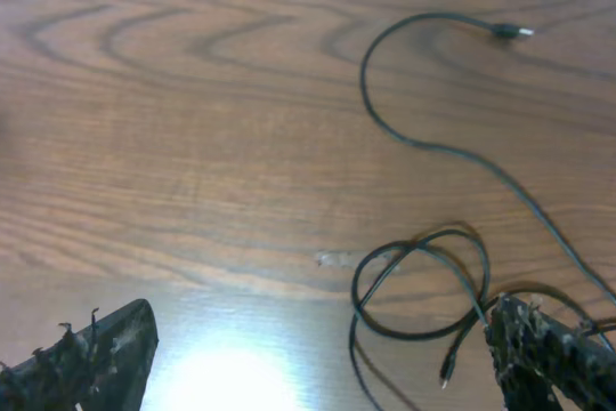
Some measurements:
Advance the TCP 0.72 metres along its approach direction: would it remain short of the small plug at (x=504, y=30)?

no

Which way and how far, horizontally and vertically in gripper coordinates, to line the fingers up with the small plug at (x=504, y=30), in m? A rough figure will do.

right: 0.18 metres / up: 0.08 metres

